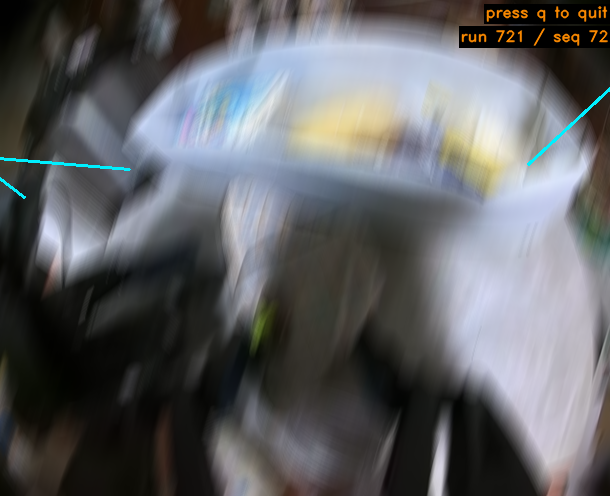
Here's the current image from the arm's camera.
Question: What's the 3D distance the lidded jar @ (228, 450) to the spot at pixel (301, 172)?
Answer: Around 14.9 centimetres, point to point.

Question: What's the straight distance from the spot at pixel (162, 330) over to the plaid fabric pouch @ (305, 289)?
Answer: About 7.5 centimetres, straight-line.

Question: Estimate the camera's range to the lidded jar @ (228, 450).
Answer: Approximately 9.8 centimetres.

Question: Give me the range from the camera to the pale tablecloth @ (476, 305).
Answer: 11.1 centimetres.

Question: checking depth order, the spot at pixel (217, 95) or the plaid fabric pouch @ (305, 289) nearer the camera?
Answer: The plaid fabric pouch @ (305, 289) is in front.

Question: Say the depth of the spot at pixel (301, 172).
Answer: Roughly 9.4 centimetres from the viewpoint.

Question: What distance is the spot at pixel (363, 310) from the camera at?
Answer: 10.3 centimetres, roughly.

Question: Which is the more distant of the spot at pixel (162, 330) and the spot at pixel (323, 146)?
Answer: The spot at pixel (323, 146), I'd say.

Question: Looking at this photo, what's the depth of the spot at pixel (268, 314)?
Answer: I'd say 10.5 centimetres.

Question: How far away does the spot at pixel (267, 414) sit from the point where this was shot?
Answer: Maybe 9.7 centimetres.

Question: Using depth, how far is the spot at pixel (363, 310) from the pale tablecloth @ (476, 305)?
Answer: Just about 7.7 centimetres.

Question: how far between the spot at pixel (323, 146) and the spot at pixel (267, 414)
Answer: My estimate is 14.8 centimetres.

